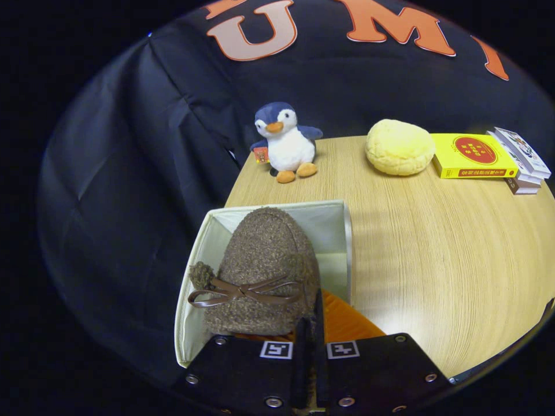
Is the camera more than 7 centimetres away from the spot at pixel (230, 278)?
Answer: Yes
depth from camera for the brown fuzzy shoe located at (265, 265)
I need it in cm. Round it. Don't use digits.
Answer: Thirteen centimetres
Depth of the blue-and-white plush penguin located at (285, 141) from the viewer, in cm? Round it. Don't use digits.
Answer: Forty-two centimetres
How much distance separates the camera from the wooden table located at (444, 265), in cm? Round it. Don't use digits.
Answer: Twenty-two centimetres
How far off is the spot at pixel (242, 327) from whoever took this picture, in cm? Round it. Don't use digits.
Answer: Nine centimetres
